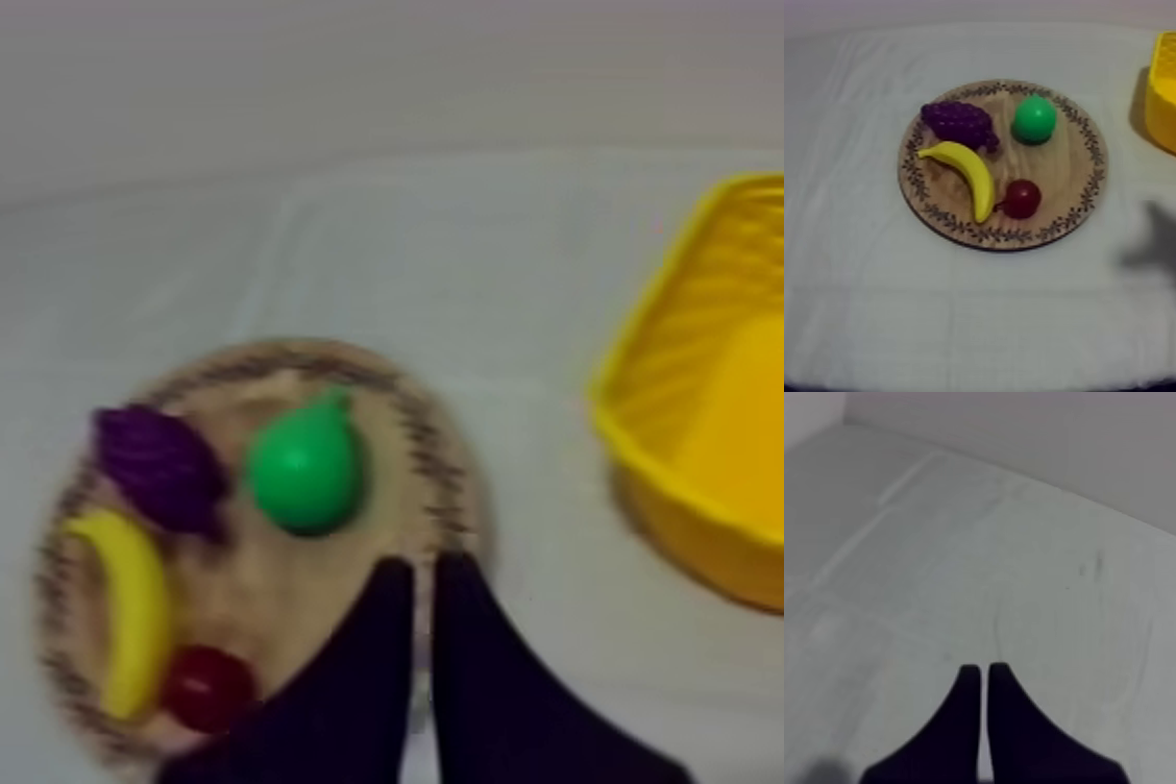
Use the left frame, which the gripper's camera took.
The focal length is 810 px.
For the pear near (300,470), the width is 6.9 centimetres.
